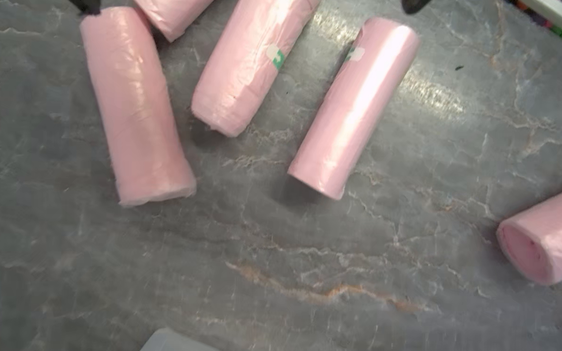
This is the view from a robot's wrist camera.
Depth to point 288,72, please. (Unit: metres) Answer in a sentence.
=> It's roughly 0.270 m from the lens.
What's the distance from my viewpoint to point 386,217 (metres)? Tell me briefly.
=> Roughly 0.282 m from the viewpoint.
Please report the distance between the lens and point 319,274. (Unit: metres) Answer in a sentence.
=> I'd say 0.282 m.
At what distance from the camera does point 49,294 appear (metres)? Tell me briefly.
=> 0.269 m from the camera.
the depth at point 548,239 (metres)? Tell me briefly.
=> Roughly 0.247 m from the viewpoint.
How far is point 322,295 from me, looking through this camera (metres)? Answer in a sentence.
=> Its depth is about 0.283 m.
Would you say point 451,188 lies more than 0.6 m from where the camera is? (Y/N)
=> N
